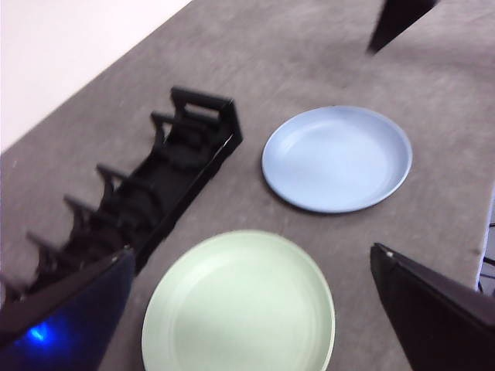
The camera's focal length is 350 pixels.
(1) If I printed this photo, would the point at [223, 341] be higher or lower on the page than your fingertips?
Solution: lower
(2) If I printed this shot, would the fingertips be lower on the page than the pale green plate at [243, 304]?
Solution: no
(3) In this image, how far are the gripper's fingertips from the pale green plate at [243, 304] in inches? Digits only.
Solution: 1.3
